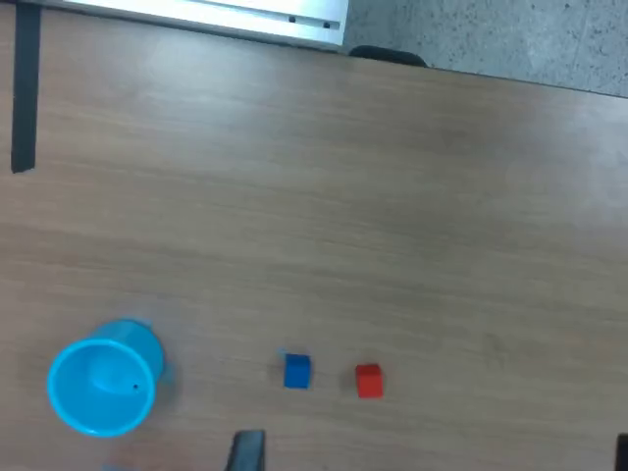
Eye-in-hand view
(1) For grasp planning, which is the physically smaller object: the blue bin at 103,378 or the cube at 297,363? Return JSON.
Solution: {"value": "cube"}
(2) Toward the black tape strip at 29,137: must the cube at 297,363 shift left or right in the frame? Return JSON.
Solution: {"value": "left"}
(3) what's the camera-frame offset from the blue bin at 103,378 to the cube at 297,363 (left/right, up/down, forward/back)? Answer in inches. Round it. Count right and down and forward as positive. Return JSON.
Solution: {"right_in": 8, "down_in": -1, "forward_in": -1}
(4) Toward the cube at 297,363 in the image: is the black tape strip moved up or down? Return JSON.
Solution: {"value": "down"}
